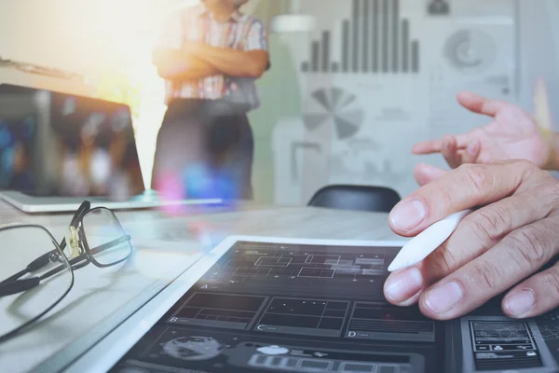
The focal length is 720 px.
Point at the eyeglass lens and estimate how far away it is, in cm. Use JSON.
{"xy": [105, 237], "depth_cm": 43.1}
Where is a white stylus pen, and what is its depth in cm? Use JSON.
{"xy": [427, 241], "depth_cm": 34.3}
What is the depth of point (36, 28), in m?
0.490
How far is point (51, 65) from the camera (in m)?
0.504
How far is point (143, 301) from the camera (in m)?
0.346
